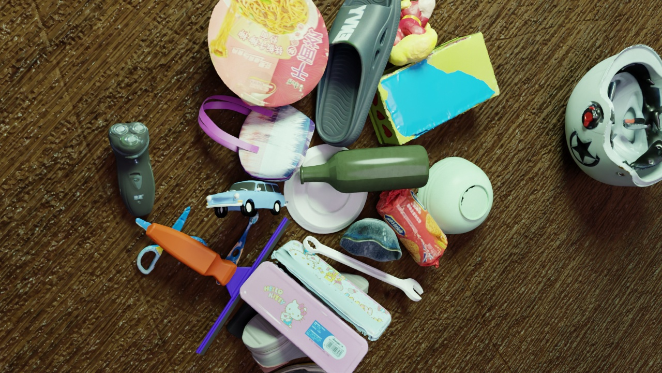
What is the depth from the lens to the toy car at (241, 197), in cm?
70.9
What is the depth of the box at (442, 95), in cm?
82.7
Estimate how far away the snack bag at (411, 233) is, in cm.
85.4
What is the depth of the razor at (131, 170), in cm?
67.9
